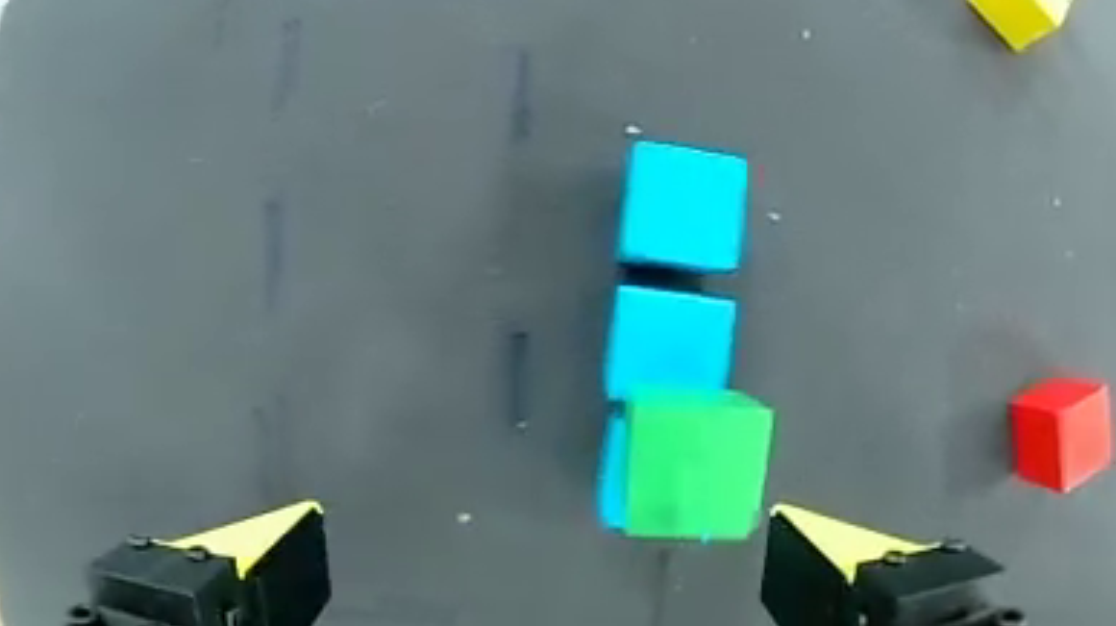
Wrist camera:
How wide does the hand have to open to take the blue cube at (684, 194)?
3.3cm.

